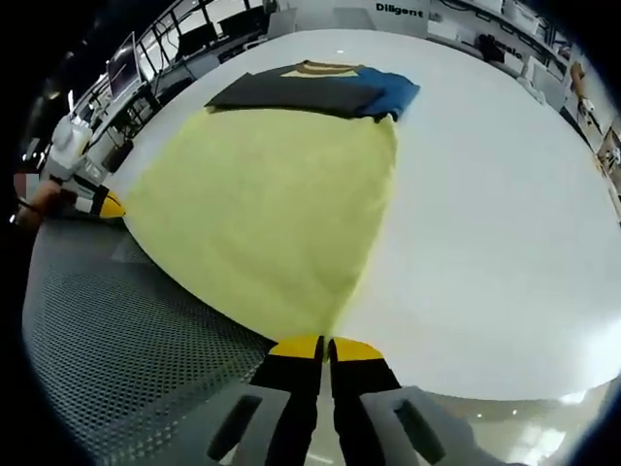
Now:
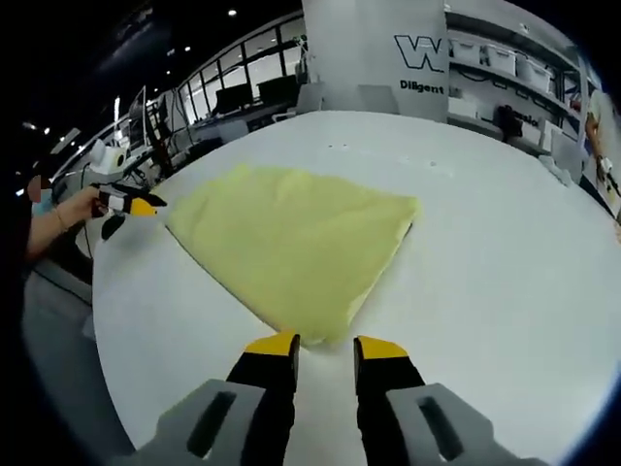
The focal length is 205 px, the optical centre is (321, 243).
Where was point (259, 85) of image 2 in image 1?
[221, 23]
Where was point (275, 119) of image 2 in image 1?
[246, 48]
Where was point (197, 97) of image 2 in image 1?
[152, 53]
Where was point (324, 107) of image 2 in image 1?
[298, 29]
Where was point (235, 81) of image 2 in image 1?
[193, 24]
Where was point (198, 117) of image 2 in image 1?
[157, 70]
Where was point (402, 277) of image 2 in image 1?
[424, 105]
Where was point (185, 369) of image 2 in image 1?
[292, 164]
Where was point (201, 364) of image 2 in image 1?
[308, 154]
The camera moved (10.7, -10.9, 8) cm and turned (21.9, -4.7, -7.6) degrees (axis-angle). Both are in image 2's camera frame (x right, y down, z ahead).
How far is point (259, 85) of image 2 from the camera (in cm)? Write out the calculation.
In image 1: (221, 23)
Lens distortion: too large to triangulate
Estimated depth ~ 287.0 cm
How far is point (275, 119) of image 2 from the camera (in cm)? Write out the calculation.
In image 1: (246, 48)
Lens distortion: too large to triangulate
Estimated depth ~ 195.7 cm
